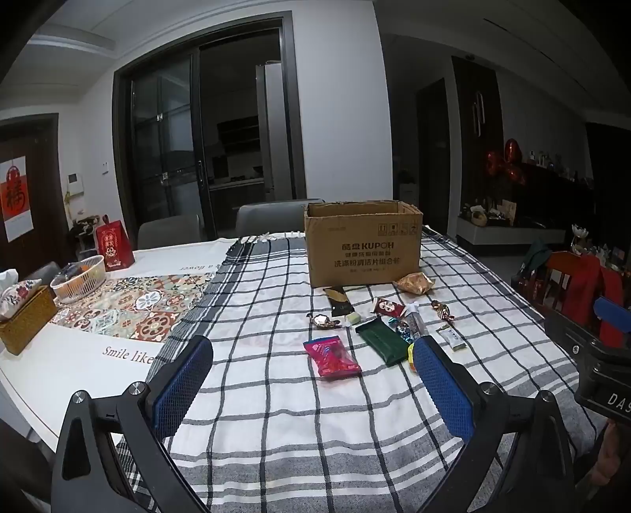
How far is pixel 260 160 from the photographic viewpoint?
3.52 metres

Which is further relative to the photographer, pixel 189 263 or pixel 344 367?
pixel 189 263

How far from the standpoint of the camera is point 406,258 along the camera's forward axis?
0.47 m

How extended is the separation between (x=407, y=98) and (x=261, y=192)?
2.75m

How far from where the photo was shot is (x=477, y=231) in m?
2.03

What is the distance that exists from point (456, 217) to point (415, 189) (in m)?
1.15

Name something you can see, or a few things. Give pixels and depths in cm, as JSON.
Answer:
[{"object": "open cardboard box", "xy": [363, 245], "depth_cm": 46.1}, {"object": "pink packet", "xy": [331, 357], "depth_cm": 29.7}, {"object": "green packet", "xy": [385, 341], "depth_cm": 33.2}, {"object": "checked cloth", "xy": [276, 395], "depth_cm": 27.2}, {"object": "gold pouch", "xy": [414, 283], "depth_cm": 44.2}]

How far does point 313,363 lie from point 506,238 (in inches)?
110.46

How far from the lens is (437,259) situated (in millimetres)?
591

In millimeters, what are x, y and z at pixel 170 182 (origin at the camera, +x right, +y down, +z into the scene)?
(-1131, -685, 1600)

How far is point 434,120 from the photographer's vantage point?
247.4cm

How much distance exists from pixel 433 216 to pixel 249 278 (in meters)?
3.20

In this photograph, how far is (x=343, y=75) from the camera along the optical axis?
120.8 cm

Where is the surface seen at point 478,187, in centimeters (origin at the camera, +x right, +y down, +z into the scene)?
(188.7, -92.1, 217.0)

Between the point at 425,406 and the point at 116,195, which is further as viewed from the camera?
the point at 116,195

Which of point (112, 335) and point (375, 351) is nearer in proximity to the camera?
point (375, 351)

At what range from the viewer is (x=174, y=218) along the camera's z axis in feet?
3.02

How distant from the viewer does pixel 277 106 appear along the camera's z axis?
144.0 centimetres
